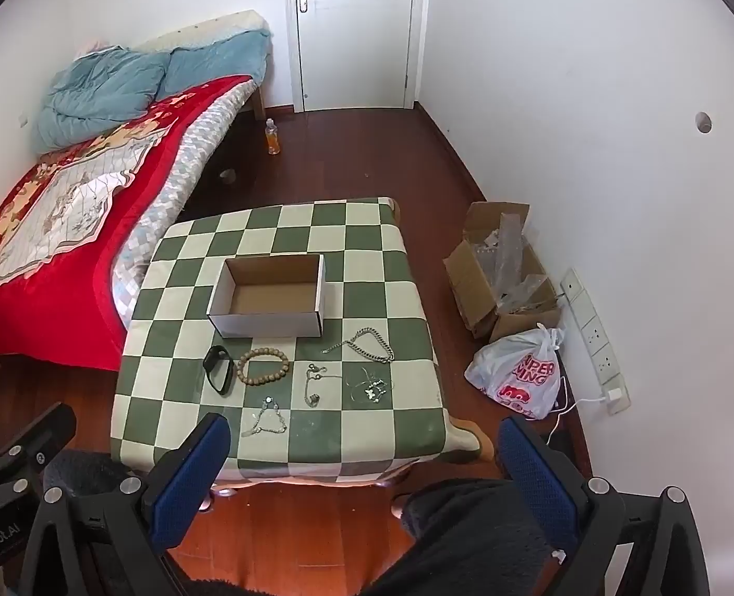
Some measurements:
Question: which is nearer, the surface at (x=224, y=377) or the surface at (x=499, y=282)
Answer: The surface at (x=224, y=377) is the nearer one.

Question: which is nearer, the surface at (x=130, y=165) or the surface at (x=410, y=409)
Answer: The surface at (x=410, y=409) is the nearer one.

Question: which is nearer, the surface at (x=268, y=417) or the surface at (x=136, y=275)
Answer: The surface at (x=268, y=417) is the nearer one.

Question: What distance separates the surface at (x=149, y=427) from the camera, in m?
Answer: The surface at (x=149, y=427) sits about 0.405m away.

